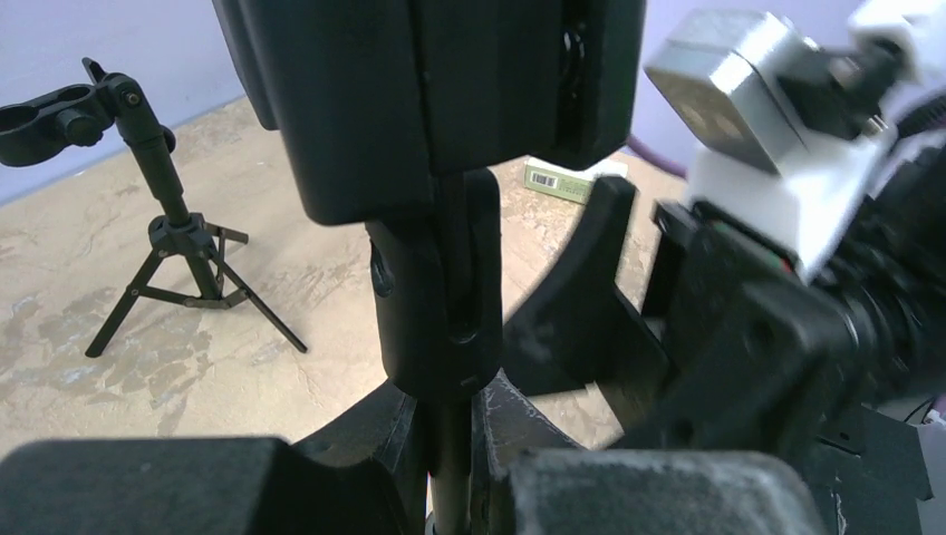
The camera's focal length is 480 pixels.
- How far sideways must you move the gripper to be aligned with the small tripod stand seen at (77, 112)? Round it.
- 0.20 m left
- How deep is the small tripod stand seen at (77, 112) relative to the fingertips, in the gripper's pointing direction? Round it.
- Approx. 0.15 m
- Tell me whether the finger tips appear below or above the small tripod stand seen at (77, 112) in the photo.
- Below
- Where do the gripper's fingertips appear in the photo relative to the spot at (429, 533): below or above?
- Above
